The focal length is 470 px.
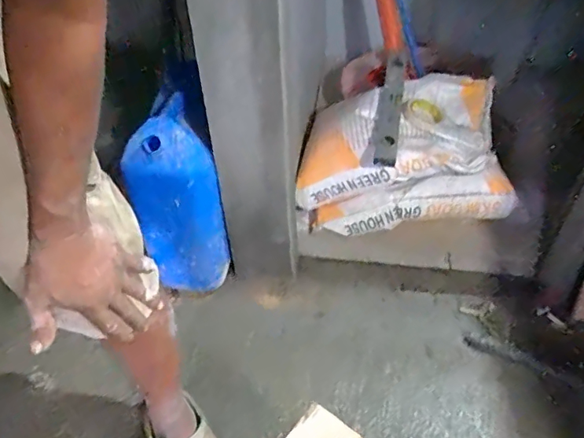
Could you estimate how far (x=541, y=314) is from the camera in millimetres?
1114

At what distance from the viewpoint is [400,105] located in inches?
46.02

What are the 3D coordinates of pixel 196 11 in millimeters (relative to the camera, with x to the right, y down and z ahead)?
(-147, -318, 724)

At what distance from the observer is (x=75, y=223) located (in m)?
0.498

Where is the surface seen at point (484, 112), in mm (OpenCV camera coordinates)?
(496, -275, 1202)

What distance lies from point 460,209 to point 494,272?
18.1cm

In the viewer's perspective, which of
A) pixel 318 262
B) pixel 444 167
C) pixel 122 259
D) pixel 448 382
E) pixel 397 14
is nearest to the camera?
pixel 122 259

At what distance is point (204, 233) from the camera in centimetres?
102.2

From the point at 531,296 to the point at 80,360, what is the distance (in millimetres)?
1053

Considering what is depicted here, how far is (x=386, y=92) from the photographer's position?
1.280m

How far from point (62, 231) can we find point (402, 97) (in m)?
0.946

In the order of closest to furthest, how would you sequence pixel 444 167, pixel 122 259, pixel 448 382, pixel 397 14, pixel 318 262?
pixel 122 259
pixel 448 382
pixel 444 167
pixel 318 262
pixel 397 14

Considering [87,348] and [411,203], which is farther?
[411,203]

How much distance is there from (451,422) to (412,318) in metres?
0.258

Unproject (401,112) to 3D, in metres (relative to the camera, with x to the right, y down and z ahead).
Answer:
(0.270, -0.262, 1.158)

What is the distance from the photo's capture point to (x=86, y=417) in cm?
95.6

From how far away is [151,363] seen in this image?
0.838 meters

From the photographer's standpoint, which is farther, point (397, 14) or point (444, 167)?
point (397, 14)

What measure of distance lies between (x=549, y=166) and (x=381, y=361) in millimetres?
574

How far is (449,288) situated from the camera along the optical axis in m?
1.204

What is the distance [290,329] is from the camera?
1.085 meters

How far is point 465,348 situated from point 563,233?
353 mm
